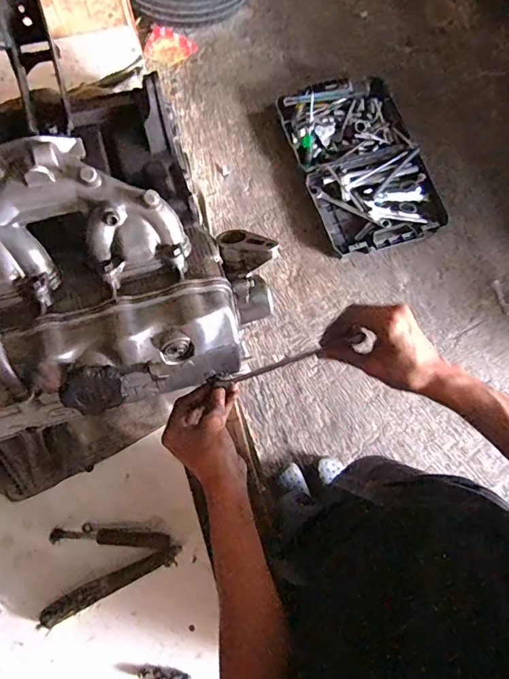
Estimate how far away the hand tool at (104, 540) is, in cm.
68.1
